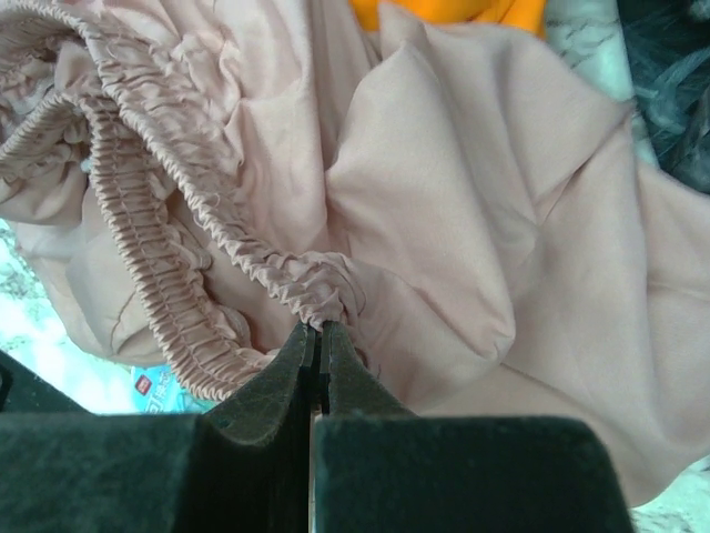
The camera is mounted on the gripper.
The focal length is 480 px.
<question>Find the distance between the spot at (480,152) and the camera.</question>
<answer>21 cm.</answer>
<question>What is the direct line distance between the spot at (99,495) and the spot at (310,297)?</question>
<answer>12 cm.</answer>
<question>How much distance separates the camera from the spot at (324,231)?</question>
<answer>19 cm.</answer>
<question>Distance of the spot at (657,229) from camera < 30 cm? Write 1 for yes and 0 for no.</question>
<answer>1</answer>
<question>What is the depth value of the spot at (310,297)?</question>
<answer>15 cm.</answer>
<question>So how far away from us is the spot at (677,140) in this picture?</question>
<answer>23 cm.</answer>
